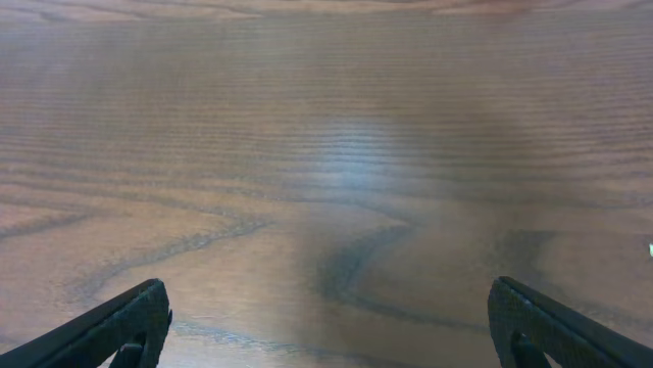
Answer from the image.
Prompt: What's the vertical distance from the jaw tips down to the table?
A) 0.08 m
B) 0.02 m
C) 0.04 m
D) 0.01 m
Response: A)

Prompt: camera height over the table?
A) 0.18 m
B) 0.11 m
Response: A)

